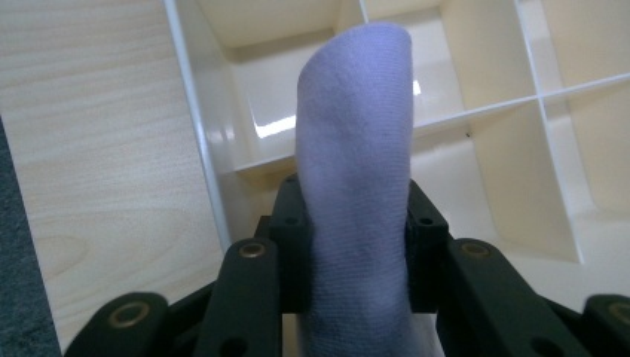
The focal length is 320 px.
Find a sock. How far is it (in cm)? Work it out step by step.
Location: (355, 104)
Edge pixels: (304, 191), (408, 189)
Apparent size = sqrt((408 - 304)^2 + (191 - 189)^2) = 104 px
Real size: about 2.7 cm
Depth = focal length * real size / apparent size = 320 * 2.7 / 104 = 8.3 cm
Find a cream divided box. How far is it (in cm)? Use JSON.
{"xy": [522, 88], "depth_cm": 12.4}
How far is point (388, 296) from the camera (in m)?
0.078
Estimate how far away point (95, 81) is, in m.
0.151
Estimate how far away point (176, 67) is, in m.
0.154
